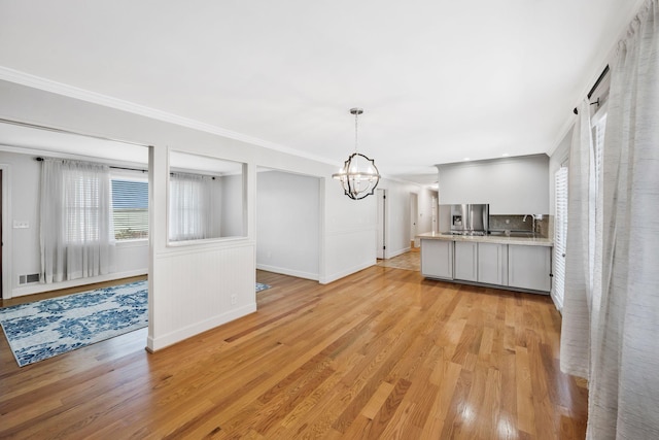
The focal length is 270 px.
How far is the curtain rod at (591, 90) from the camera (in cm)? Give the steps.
Edges: (609, 67), (574, 114)
Real span: about 44.9 cm
Span in the image = sqrt((609 - 574)^2 + (114 - 67)^2) = 59 px
Depth = focal length * real span / span in the image = 270 * 44.9 / 59 = 205.5 cm
